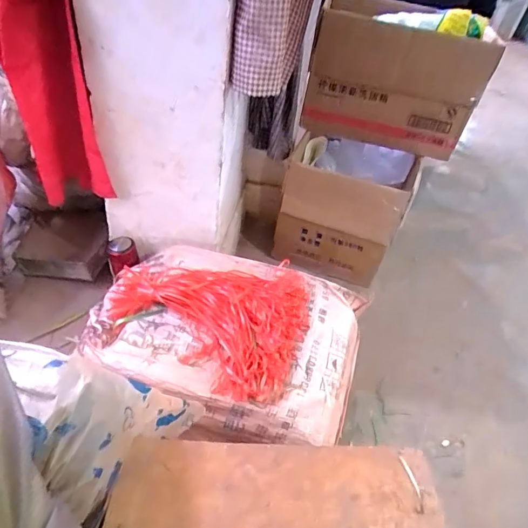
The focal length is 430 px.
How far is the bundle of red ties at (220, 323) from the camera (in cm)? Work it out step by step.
Edges: (108, 316), (309, 315)
True span ≈ 38.4 cm
Span in the image = √((309 − 108)² + (316 − 315)²) = 201 px
Depth = focal length × true span ÷ span in the image = 430 × 38.4 ÷ 201 = 82.1 cm
